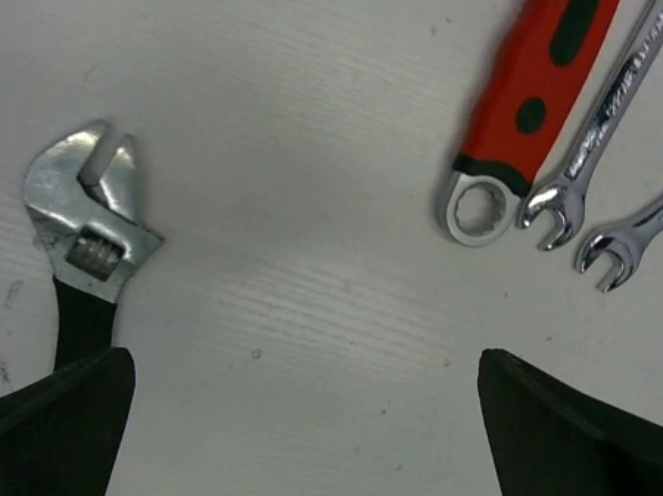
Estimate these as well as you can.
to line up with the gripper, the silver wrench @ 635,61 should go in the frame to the left.
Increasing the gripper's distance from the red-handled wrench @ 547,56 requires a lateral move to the left.
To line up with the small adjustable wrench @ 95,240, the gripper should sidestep left.
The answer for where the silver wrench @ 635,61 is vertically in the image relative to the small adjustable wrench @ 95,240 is up.
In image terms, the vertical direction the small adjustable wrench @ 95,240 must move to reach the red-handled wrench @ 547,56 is up.
